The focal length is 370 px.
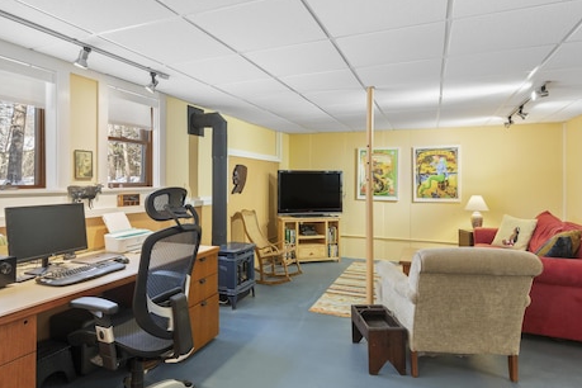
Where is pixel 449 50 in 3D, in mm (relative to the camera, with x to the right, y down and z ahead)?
(1148, -1061, 2804)

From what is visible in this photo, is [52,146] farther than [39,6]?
Yes

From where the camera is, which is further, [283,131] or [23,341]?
[283,131]

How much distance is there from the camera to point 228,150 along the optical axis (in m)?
5.37

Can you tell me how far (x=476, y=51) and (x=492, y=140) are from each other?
4040mm

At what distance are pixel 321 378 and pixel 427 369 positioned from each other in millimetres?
848

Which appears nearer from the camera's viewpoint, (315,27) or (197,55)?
(315,27)

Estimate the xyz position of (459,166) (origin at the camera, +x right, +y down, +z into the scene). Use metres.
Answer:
(2.82, -0.47, 6.55)

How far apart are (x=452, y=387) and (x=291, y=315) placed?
1707mm

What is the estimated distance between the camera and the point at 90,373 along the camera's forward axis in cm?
266

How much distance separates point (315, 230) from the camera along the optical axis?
6.78 meters

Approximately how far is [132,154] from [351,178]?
14.7 ft

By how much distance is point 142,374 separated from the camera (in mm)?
2126

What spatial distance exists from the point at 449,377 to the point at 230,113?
386 cm

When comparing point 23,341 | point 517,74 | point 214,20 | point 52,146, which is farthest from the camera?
point 517,74

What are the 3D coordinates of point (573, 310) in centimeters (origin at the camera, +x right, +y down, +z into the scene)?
(230, 95, 332)

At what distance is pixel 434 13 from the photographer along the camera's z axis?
219 cm

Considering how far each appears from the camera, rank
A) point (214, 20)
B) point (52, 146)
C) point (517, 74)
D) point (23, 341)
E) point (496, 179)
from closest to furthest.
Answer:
point (23, 341), point (214, 20), point (52, 146), point (517, 74), point (496, 179)

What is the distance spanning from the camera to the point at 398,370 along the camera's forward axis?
9.42 feet

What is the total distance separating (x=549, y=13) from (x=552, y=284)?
87.0 inches

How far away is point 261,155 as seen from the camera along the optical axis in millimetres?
6447

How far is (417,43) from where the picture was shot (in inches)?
105

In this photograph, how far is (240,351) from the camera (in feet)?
10.2
